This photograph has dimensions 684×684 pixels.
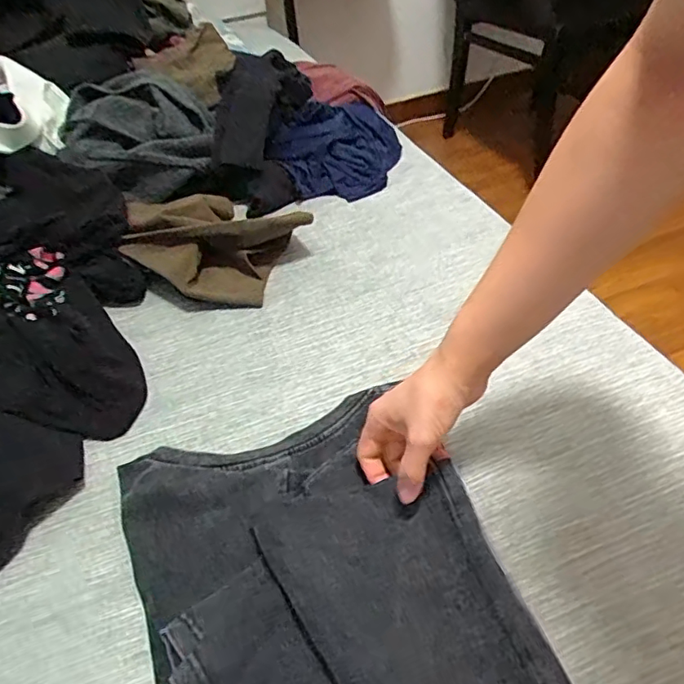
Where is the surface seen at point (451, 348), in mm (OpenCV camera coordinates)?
(79, 4, 418)

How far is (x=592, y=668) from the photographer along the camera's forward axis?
385mm

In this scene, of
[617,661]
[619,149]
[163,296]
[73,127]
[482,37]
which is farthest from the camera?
[482,37]

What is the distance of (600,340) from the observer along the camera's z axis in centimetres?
59.8

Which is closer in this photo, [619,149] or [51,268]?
[619,149]

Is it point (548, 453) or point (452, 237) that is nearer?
point (548, 453)

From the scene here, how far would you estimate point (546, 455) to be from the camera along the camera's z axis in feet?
1.66

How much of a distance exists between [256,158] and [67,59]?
0.46 meters

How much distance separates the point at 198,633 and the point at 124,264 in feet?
1.55

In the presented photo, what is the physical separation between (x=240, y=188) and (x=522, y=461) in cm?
56.1

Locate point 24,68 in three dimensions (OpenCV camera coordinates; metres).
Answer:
(-0.548, -0.470, 0.997)

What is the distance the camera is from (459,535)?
1.467 feet

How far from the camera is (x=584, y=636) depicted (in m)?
0.40

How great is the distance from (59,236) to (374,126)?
1.654 feet

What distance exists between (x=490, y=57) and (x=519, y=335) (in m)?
1.91

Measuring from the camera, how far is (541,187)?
372 millimetres

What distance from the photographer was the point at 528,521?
18.21 inches

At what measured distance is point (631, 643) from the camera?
15.45 inches

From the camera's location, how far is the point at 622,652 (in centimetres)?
38.9

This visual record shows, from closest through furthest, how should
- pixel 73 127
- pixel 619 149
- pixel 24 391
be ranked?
pixel 619 149
pixel 24 391
pixel 73 127

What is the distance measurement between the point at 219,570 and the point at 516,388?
1.040 ft

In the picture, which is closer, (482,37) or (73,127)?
(73,127)

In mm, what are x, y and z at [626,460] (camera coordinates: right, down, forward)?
(242, 101, 492)
